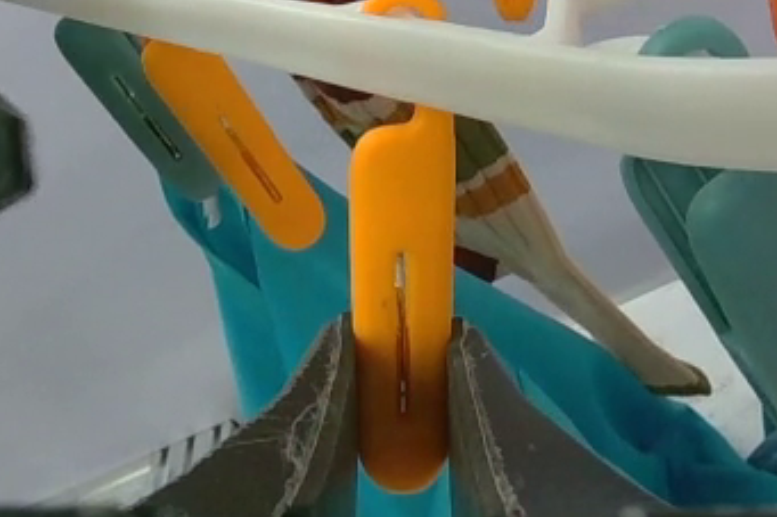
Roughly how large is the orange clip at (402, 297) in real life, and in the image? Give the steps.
Real size ≈ 5.4 cm
Edges: (402, 124), (402, 493)
Size in the image = 493 − 124 = 369 px
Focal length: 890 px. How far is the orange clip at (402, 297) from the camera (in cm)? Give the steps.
Distance = focal length × real size ÷ size in the image = 890 × 5.4 ÷ 369 = 13.0 cm
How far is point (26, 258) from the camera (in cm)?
71.2
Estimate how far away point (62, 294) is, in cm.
73.7
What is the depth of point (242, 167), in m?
0.219
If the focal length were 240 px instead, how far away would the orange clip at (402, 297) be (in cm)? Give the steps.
Distance = focal length × real size ÷ size in the image = 240 × 5.4 ÷ 369 = 3.5 cm
